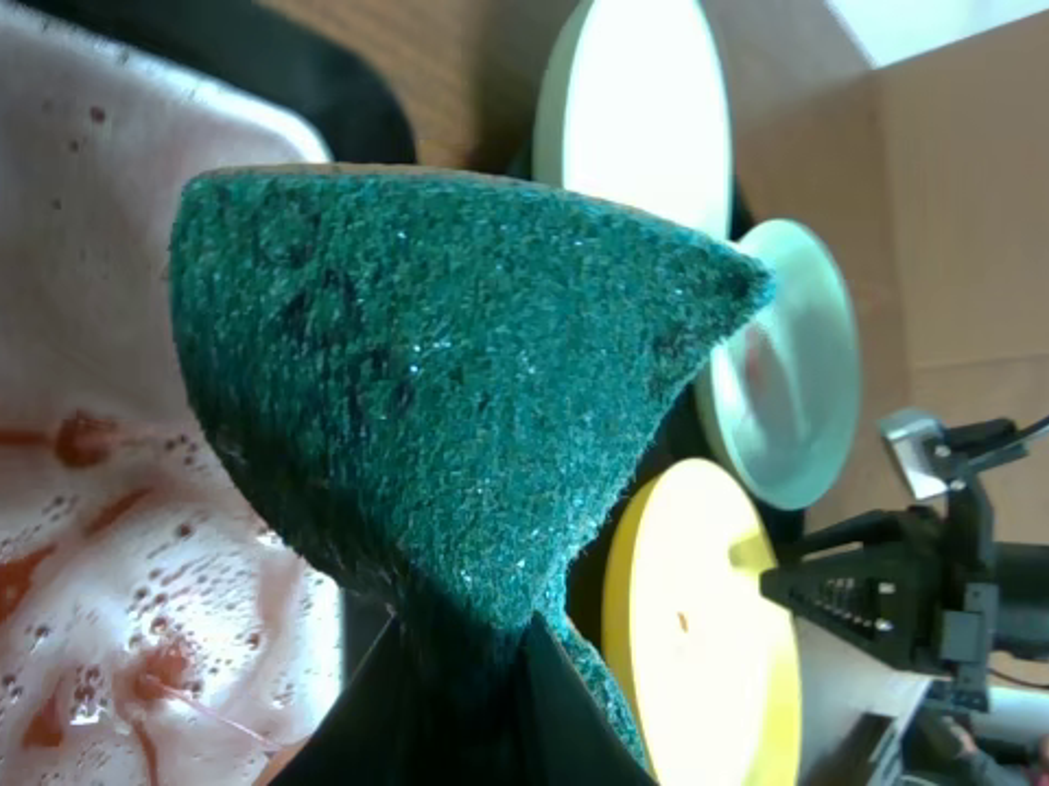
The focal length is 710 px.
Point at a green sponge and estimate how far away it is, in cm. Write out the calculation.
Pixel: (449, 328)
Edge pixels: (284, 537), (518, 181)
Size in pixels = sqrt((518 - 284)**2 + (537 - 181)**2) = 426 px
Physical size ~ 4.6 cm
Distance from the camera = focal length * physical size / size in pixels = 710 * 4.6 / 426 = 7.7 cm
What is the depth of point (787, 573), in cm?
39.3
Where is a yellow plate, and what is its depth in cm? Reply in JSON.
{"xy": [696, 636], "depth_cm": 38.0}
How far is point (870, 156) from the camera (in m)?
0.87
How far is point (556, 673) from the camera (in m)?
0.07
